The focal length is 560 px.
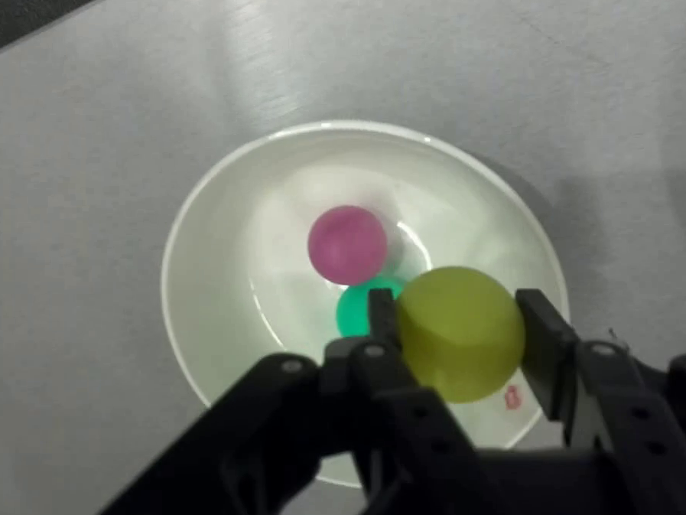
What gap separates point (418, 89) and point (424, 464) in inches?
8.70

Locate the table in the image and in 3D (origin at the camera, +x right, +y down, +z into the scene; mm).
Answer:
[8, 228], at (-214, -19, 362)

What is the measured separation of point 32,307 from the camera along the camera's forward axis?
38.2 cm

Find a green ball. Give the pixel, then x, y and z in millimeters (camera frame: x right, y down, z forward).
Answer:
[356, 313], at (7, 28, 281)

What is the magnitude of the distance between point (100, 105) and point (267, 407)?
0.269 meters

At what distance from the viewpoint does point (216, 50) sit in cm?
29.0

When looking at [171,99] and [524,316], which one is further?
[171,99]

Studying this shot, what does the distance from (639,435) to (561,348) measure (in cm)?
4.3

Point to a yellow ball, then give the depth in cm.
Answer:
[460, 334], 16.1 cm

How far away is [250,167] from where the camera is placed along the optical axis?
245 mm

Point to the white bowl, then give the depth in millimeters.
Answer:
(216, 281), 293 millimeters

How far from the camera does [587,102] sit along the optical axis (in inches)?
10.18

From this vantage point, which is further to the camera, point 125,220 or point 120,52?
point 125,220

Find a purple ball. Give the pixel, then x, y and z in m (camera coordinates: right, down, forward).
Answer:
(347, 245), at (0.002, -0.006, 0.275)

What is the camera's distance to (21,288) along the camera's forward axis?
378mm

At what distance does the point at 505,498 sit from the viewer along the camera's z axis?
0.271 ft

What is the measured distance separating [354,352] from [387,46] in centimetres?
18.8

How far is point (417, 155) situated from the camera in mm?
253

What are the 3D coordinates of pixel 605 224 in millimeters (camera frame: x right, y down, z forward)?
(131, -16, 279)

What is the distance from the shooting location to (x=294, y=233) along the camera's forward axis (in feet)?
0.987

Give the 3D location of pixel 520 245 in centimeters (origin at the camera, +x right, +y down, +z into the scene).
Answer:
(7.9, -0.6, 24.8)

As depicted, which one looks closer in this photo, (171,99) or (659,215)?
(659,215)
